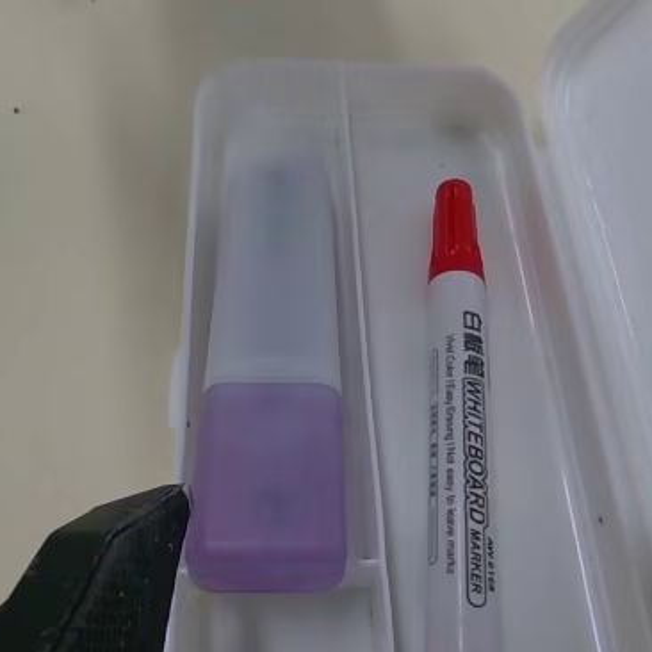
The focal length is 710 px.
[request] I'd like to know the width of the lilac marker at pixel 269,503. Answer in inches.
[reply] about 1.0 inches
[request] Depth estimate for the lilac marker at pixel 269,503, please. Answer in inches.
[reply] about 5.0 inches
